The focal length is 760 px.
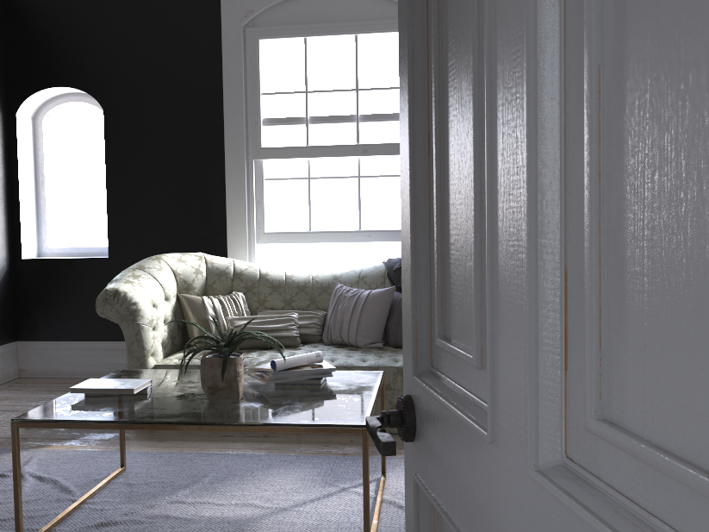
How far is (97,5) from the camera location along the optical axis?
6644mm

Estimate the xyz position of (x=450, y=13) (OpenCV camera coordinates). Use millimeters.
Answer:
(135, -356, 1084)

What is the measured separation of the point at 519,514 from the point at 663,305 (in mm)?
338

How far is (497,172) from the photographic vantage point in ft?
2.81

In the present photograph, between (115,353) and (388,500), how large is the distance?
3905mm

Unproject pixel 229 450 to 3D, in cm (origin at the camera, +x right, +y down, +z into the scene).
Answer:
(-74, 110, 451)

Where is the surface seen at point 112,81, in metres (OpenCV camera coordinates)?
(-2.14, -1.63, 6.67)

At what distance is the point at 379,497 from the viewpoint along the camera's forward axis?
362cm

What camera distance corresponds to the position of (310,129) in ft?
21.1

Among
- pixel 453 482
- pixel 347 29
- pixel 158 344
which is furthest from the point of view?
pixel 347 29

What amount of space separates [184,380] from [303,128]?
321cm

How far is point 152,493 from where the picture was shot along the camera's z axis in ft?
12.4

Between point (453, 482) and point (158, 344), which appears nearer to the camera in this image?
point (453, 482)

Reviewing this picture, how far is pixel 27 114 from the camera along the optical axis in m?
6.95

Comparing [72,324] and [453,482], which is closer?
[453,482]

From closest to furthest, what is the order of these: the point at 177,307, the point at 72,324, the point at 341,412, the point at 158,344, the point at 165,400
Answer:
the point at 341,412
the point at 165,400
the point at 158,344
the point at 177,307
the point at 72,324

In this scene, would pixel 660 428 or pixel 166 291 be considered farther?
pixel 166 291

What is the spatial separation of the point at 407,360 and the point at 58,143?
6.60 meters

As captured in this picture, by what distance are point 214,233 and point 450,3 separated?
226 inches

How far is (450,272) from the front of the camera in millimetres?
1121

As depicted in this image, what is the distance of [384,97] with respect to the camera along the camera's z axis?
636cm

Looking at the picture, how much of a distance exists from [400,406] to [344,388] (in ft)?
7.51

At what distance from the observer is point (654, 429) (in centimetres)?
60
